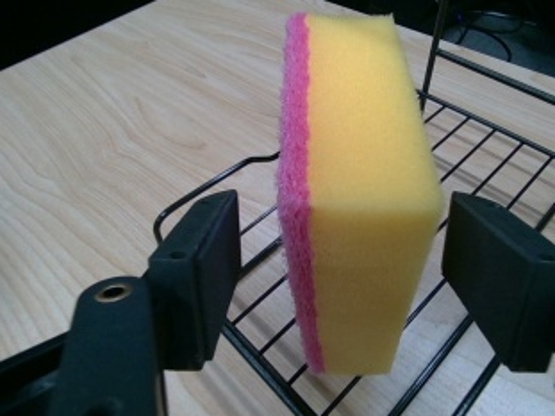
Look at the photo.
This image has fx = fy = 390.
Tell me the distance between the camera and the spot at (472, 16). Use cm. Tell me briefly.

Close to 159.2 cm.

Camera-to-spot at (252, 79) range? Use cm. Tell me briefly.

Around 34.8 cm.

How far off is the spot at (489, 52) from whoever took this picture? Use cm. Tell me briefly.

Roughly 143.3 cm.

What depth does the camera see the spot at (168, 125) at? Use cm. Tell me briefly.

32.0 cm or so.

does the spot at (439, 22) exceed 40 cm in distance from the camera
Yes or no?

no

